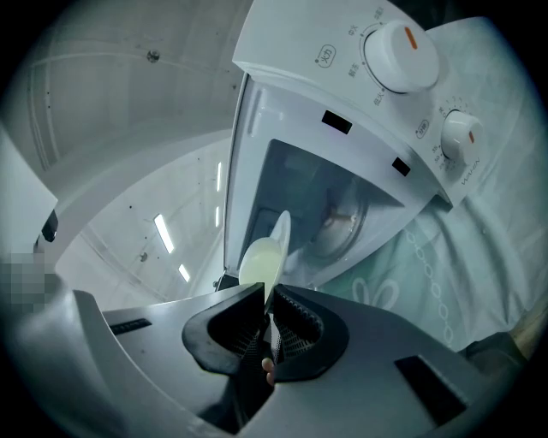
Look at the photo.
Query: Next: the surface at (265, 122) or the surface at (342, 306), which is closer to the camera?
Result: The surface at (342, 306).
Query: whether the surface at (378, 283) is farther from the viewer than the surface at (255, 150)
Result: Yes.
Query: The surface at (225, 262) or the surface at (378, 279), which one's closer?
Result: The surface at (378, 279).
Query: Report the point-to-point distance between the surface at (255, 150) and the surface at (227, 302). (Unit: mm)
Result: 116 millimetres.
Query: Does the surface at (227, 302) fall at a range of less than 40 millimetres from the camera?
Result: No.
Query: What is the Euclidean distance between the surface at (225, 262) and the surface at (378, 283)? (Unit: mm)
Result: 281 millimetres.
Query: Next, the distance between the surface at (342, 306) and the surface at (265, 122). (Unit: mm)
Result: 133 millimetres.
